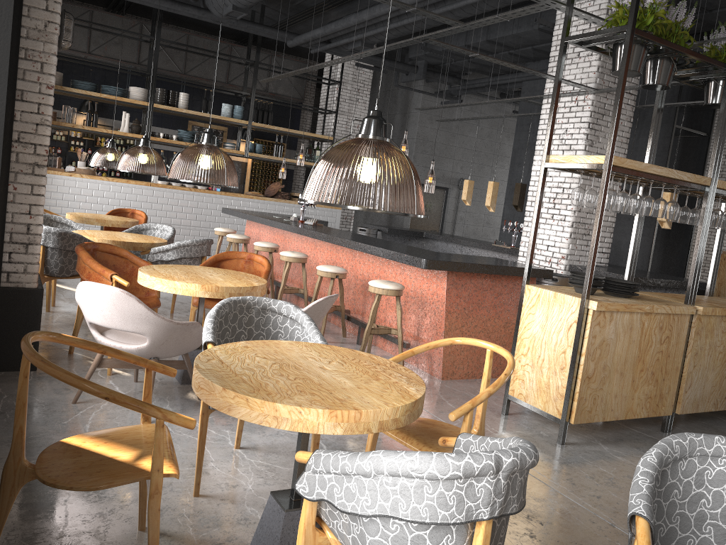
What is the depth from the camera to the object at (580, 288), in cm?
471.2
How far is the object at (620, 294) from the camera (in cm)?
487.6
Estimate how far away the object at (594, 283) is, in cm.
471.0
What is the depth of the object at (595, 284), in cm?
471.0
